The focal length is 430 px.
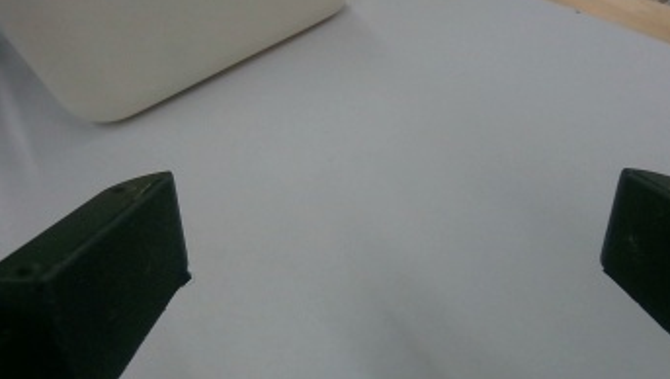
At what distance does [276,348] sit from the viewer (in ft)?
0.601

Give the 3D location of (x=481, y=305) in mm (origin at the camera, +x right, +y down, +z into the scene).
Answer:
(65, 51, 183)

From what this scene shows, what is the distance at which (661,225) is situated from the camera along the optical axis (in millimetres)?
73

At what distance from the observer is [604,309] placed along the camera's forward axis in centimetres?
17.3

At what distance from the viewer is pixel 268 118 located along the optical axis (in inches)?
11.52

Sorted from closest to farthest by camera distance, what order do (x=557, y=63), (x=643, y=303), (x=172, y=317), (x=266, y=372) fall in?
(x=643, y=303), (x=266, y=372), (x=172, y=317), (x=557, y=63)

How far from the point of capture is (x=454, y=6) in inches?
14.49

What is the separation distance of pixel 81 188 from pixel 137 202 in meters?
0.226

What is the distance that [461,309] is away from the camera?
0.183 meters

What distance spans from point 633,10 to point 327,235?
362 millimetres

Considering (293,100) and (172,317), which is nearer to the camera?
(172,317)

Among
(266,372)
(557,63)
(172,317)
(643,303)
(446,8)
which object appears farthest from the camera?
(446,8)

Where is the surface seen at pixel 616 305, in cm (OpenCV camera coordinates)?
(12.1, 5.0, 17.4)

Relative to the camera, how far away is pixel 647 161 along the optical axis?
0.224m

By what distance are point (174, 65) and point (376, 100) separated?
0.458ft

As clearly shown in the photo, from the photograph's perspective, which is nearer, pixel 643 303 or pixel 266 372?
pixel 643 303

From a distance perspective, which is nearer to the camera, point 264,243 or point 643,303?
point 643,303

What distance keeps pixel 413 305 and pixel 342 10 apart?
0.957 feet

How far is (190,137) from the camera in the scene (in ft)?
0.948

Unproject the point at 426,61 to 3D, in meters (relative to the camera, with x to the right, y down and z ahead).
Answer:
(0.069, -0.096, 0.316)

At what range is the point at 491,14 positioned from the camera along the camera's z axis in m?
0.352

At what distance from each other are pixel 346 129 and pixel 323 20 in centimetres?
15.0

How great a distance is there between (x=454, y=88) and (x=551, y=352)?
185mm
